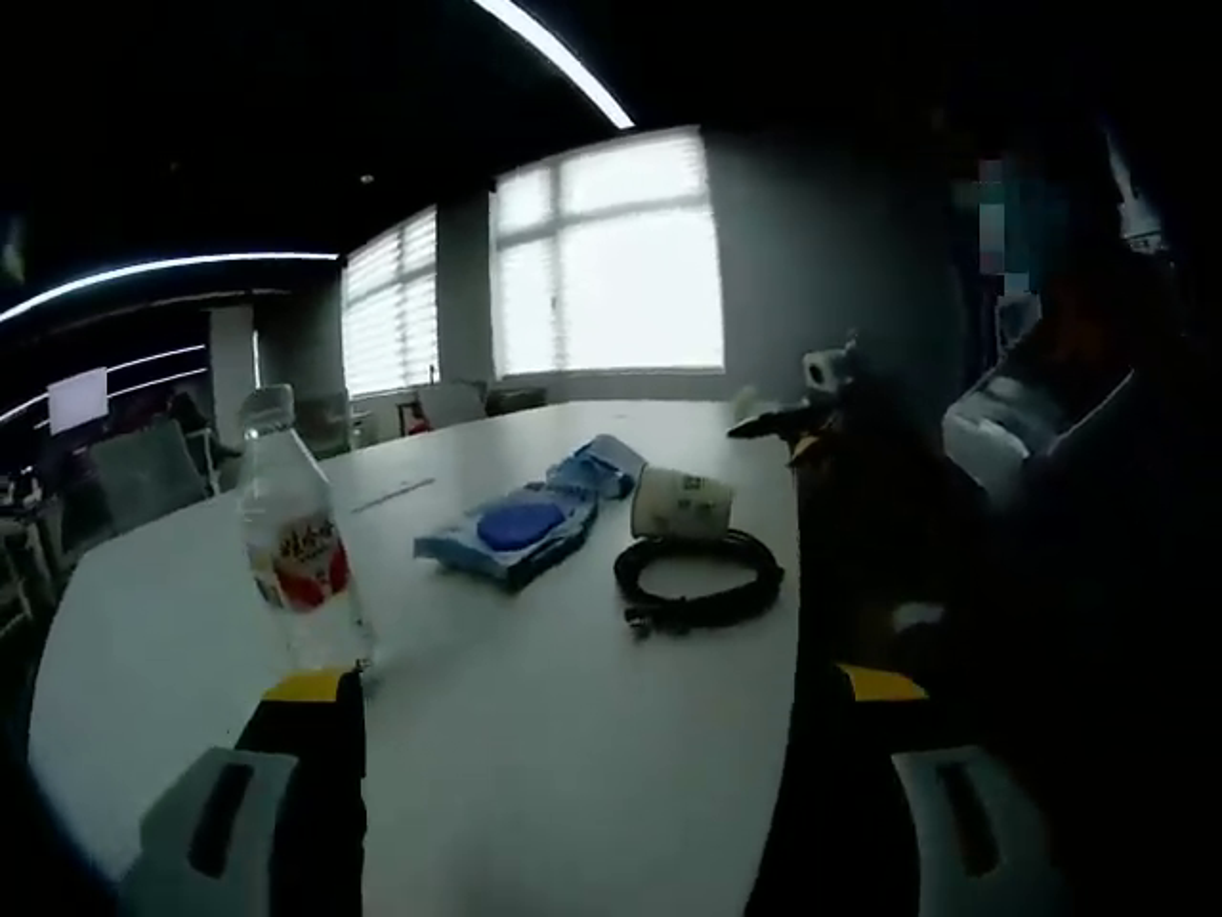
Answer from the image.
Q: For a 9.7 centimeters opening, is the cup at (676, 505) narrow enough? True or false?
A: true
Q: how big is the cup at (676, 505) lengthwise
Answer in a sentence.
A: The longest visible dimension of the cup at (676, 505) is 8.1 centimeters.
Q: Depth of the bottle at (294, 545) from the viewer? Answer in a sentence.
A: The estimated depth of the bottle at (294, 545) from the camera is 15.1 centimeters.
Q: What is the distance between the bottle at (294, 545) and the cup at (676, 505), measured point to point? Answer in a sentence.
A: Measured in 3D, the distance from the bottle at (294, 545) to the cup at (676, 505) is 27.8 centimeters.
